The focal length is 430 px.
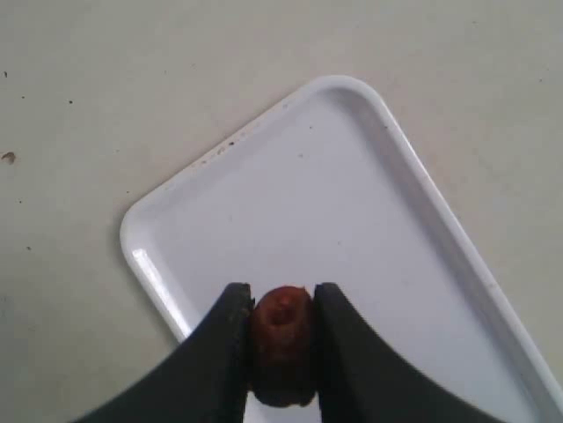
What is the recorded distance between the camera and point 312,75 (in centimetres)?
24.3

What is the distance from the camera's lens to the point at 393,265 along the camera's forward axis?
9.97 inches

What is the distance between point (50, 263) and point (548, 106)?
13.04 inches

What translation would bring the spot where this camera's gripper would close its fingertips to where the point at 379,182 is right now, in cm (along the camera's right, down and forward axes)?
(5.5, -4.0, 12.5)

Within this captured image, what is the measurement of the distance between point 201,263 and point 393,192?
0.429 feet

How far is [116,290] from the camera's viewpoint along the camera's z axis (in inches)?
12.18

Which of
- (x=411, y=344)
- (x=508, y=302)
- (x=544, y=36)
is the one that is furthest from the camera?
(x=411, y=344)

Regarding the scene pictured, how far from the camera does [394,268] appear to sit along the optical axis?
253mm

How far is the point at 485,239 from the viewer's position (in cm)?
23.8

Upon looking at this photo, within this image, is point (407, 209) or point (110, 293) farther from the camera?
point (110, 293)

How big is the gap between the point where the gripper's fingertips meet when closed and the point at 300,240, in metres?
0.145

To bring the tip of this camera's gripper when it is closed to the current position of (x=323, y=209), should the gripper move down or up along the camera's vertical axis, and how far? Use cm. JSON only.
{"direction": "up", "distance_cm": 2.5}

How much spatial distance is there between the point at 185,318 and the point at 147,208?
0.079 meters

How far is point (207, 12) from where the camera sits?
25.1 cm

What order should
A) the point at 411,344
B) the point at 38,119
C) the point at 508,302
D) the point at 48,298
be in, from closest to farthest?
1. the point at 508,302
2. the point at 411,344
3. the point at 38,119
4. the point at 48,298

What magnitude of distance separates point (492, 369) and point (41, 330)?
1.033ft

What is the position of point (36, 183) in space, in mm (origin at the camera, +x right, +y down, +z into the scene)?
(-171, -8, 308)

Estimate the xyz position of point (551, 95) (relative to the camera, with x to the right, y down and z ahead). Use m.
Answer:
(0.134, -0.049, 0.216)

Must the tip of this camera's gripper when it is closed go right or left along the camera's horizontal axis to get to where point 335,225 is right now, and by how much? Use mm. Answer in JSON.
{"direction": "right", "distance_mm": 32}

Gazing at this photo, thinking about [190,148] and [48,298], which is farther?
[48,298]

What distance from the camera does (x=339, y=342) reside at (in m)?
0.086

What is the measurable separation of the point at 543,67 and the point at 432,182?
7.6cm

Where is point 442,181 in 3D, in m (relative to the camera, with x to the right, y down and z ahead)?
(0.089, -0.007, 0.238)

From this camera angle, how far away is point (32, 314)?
0.333 meters

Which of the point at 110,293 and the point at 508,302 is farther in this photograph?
the point at 110,293

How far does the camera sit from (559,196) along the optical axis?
0.738 ft

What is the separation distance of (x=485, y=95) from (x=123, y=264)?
0.249 metres
